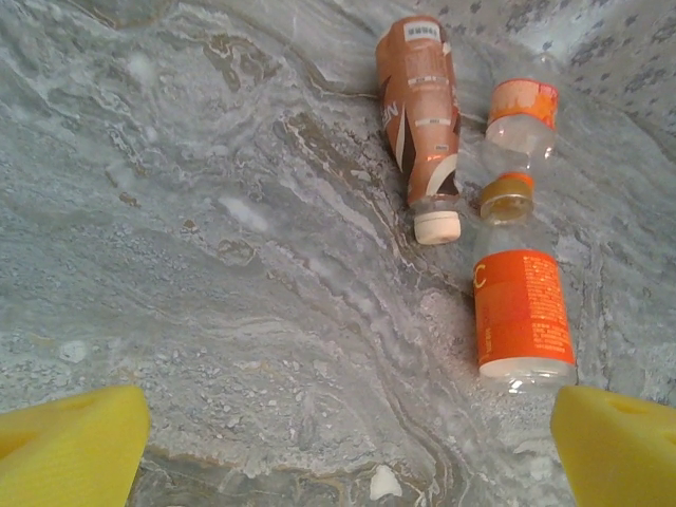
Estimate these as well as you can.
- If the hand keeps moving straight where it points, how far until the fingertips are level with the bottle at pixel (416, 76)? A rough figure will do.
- The bottle at pixel (416, 76) is 10 inches ahead.
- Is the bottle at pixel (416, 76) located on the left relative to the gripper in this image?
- nope
